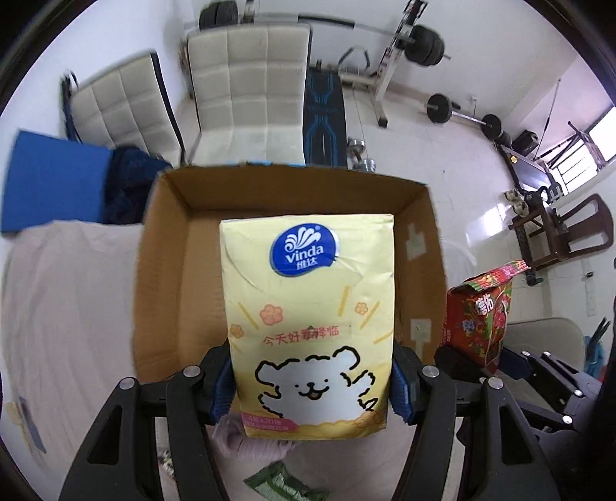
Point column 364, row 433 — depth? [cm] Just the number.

8.3

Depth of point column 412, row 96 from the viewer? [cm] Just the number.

159.9

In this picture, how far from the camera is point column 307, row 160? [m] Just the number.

1.107

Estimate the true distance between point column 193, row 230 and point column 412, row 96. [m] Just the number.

2.219

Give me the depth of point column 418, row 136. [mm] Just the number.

1446

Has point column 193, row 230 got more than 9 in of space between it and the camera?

Yes.

